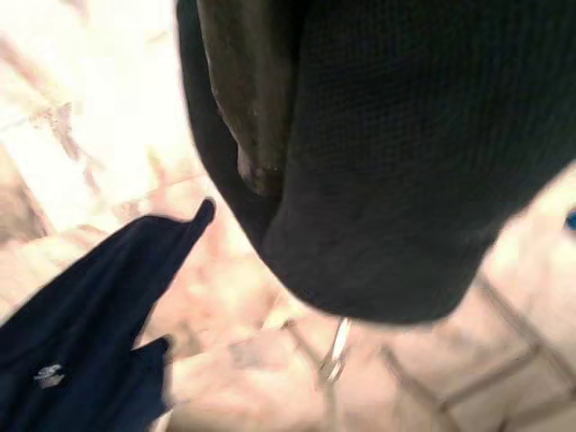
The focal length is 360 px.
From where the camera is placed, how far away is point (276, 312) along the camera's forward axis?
49.64 inches

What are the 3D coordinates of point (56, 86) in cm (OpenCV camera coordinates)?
(-57.1, -33.1, 86.9)

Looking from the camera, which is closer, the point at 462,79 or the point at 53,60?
the point at 462,79

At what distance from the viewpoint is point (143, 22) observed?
790 mm

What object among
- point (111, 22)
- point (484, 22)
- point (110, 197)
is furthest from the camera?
point (110, 197)

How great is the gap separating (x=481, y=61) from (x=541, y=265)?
1224 mm

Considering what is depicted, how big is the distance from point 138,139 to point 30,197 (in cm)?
38.6

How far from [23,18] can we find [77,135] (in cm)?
26.8

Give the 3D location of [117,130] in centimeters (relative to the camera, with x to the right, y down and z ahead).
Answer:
(-44.2, -23.7, 91.8)

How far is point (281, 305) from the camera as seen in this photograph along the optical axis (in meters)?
1.238

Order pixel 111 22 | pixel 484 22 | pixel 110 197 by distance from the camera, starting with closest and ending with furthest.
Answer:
pixel 484 22 → pixel 111 22 → pixel 110 197

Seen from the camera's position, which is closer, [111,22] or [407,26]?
[407,26]

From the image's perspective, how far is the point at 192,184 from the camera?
984mm

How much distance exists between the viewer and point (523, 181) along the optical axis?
0.243ft

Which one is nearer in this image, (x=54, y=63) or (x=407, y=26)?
(x=407, y=26)

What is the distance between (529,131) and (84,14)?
38.95 inches

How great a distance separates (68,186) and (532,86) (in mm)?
1143

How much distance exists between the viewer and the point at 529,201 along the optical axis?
8.0 centimetres

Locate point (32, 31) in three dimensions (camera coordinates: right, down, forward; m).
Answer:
(-0.587, -0.435, 0.814)

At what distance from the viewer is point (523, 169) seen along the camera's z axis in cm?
7.2

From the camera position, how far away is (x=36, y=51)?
32.78 inches

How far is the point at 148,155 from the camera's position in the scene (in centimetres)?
94.8

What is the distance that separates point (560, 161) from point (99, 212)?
3.730 feet
